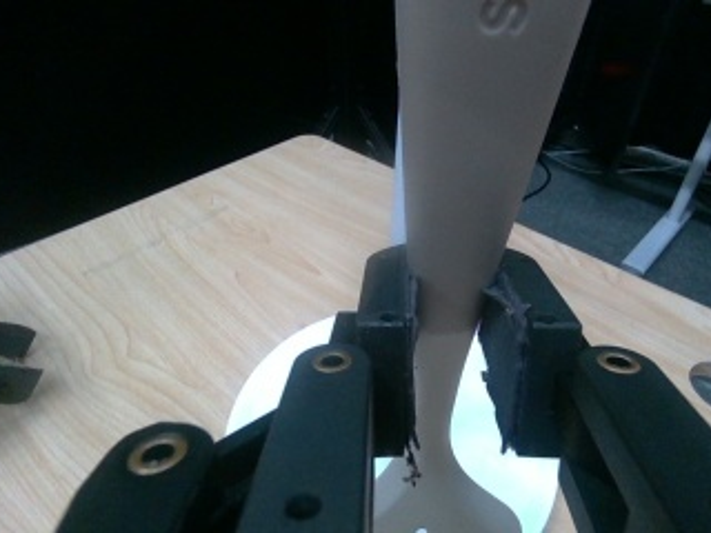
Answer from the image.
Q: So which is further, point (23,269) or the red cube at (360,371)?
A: not in this picture
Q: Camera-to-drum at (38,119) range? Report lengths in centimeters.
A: no drum visible
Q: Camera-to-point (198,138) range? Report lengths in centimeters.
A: 143.1
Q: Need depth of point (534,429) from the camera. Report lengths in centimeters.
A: 7.7
